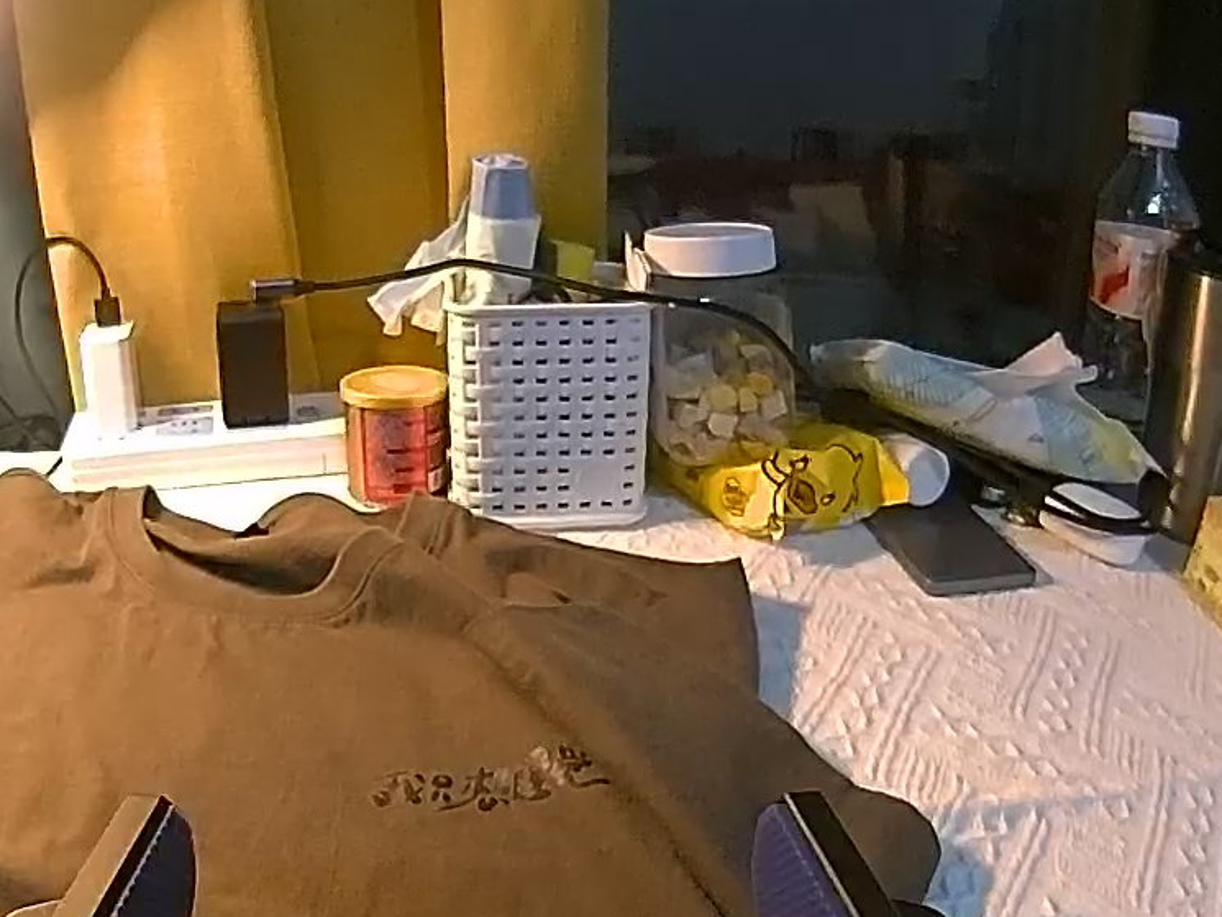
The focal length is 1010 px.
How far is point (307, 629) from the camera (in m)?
0.412
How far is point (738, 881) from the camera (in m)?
0.269
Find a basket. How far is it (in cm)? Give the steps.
Pixel: (545, 381)
Edge pixels: (450, 418), (647, 414)
Size in pixels = √((647 - 450)² + (418 - 414)²) = 197 px
Physical size ≈ 9.5 cm
Distance = focal length × physical size / size in pixels = 1010 × 9.5 / 197 = 48.7 cm
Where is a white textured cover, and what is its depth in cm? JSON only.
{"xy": [1155, 855], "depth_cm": 27.5}
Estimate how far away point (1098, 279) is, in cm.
51.5
